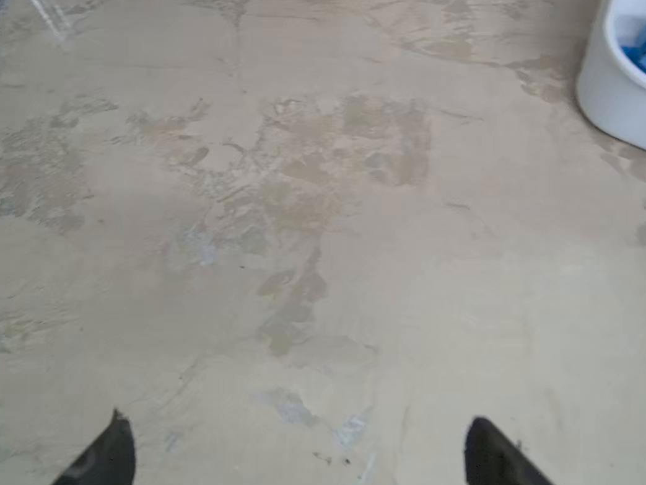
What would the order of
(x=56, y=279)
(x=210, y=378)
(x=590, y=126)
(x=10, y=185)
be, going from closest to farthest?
(x=210, y=378)
(x=56, y=279)
(x=10, y=185)
(x=590, y=126)

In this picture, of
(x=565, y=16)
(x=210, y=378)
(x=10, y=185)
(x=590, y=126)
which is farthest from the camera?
(x=565, y=16)

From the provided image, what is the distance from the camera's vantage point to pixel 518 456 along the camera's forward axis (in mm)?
83

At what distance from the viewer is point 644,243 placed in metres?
0.31

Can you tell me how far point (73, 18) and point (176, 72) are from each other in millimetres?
135

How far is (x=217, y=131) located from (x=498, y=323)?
25.0 cm

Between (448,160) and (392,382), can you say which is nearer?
(392,382)

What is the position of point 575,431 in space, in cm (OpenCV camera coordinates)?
(14.6, 10.1, 26.4)

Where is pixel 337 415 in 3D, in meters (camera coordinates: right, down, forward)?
(0.008, 0.097, 0.265)

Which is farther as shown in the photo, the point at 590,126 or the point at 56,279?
the point at 590,126

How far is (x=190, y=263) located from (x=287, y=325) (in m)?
0.08

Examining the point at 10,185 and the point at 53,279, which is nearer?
the point at 53,279

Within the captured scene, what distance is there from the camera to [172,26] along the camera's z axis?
381 millimetres

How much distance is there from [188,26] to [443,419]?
37.6 centimetres

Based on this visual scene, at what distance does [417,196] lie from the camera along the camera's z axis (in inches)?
12.49

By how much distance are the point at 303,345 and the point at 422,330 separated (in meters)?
0.08

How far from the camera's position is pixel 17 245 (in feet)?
0.99

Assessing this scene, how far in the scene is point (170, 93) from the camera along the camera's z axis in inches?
13.86

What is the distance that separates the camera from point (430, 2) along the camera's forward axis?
0.39 m

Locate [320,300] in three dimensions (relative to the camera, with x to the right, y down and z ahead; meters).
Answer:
(-0.003, 0.035, 0.289)

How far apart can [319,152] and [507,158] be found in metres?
0.15

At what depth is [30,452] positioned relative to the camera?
25.5 centimetres

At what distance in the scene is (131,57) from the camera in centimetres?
36.7
